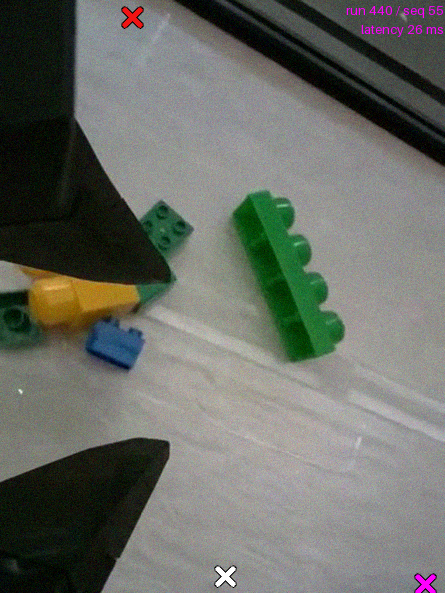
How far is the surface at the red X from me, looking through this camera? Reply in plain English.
Roughly 344 mm.
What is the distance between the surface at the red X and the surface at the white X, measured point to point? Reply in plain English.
That's roughly 438 mm.
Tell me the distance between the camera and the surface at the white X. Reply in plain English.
Roughly 257 mm from the viewpoint.
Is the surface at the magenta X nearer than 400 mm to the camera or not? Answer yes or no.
Yes.
